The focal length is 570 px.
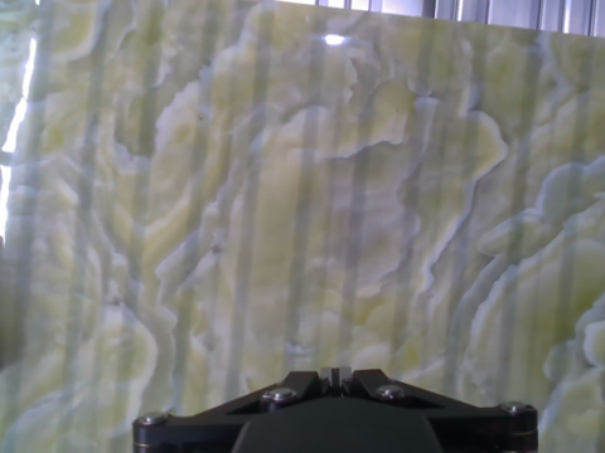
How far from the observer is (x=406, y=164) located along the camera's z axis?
1.373 feet

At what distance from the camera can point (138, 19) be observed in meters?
0.43

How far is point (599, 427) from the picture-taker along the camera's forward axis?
16.26 inches

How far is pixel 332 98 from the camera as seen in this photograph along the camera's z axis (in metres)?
0.42

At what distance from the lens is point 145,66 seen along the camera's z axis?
0.43 m

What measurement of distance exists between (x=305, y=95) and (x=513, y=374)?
0.26 metres

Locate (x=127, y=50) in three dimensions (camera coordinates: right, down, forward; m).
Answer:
(-0.127, -0.129, 0.429)

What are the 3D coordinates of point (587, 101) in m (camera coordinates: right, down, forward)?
(0.213, -0.094, 0.411)

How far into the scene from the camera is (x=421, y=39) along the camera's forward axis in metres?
0.42

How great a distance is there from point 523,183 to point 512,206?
0.78 inches

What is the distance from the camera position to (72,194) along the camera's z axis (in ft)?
1.42

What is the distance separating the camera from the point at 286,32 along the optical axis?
423 millimetres

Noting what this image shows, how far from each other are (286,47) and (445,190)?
159 mm

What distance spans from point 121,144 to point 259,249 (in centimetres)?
12.7

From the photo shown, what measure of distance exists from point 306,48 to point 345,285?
17.8cm

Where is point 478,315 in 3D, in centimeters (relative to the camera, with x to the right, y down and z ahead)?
(13.1, 6.6, 41.7)

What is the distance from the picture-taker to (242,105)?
426mm

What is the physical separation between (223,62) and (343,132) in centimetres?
10.2
